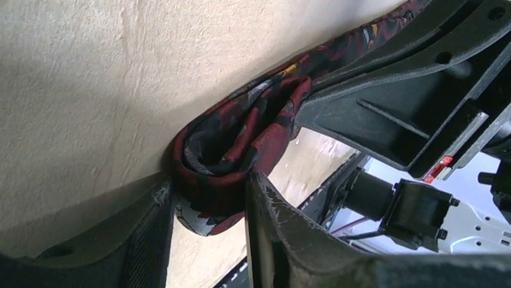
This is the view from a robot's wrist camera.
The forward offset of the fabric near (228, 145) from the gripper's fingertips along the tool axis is 2.2 cm.
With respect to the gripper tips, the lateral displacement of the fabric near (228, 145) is 0.5 cm right.
